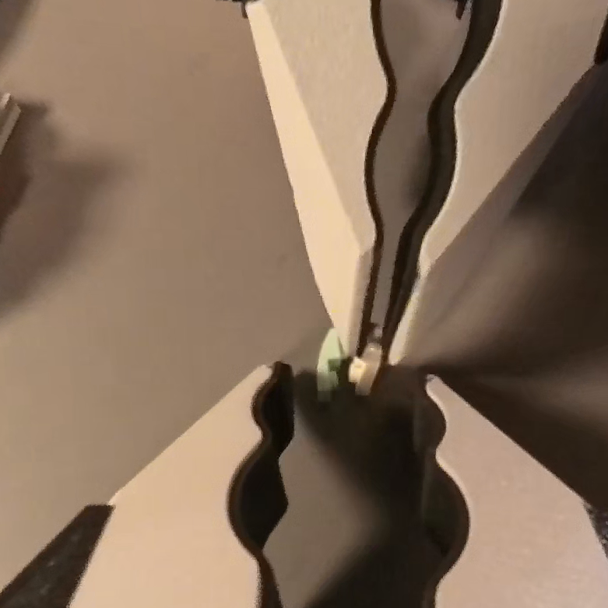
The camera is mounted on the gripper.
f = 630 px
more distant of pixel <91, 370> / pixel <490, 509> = pixel <91, 370>
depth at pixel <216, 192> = 18.5 centimetres
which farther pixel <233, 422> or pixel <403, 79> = pixel <403, 79>
